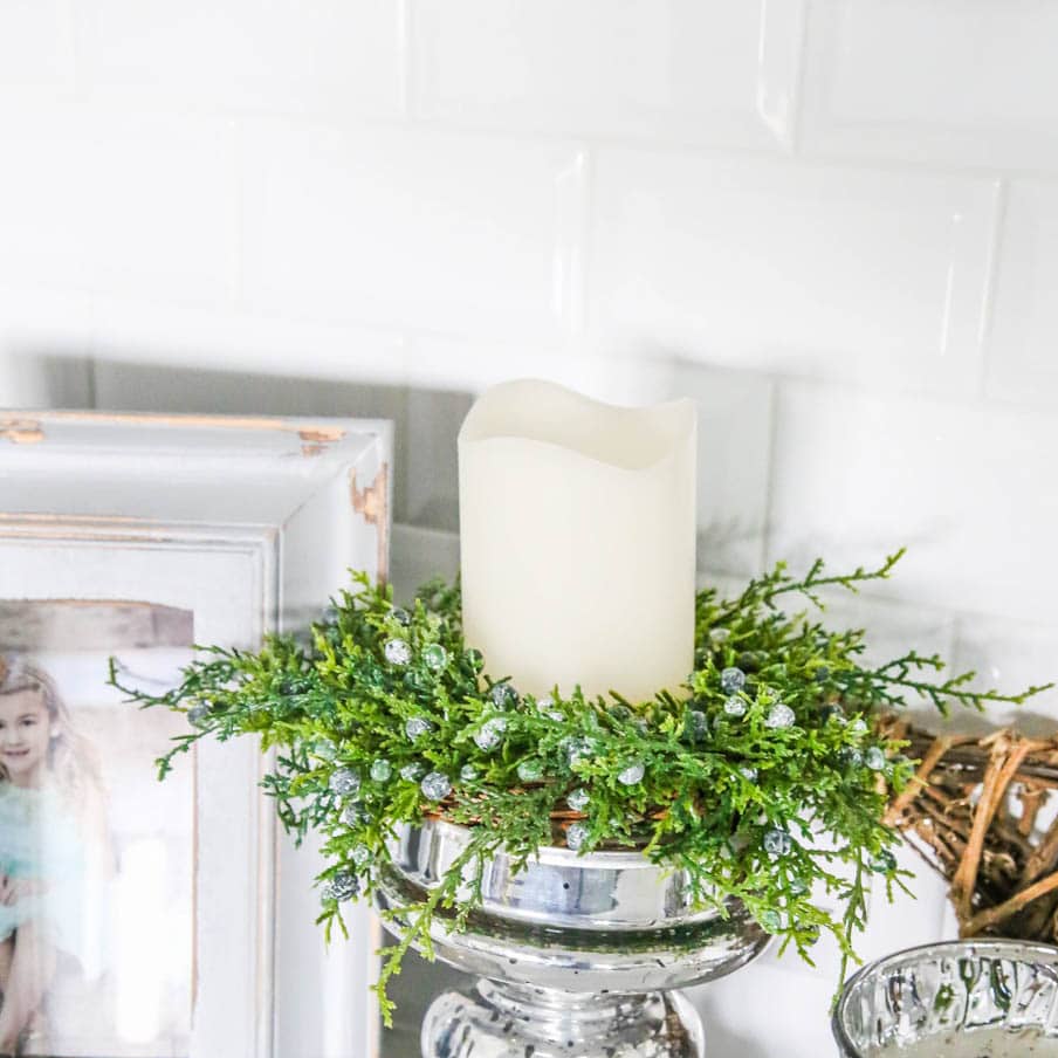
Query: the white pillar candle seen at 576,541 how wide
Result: 6.9cm.
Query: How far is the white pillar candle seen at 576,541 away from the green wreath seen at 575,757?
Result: 6.8cm.
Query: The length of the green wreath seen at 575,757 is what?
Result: 26.6cm.
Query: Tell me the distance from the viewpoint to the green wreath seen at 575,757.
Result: 70.1cm.
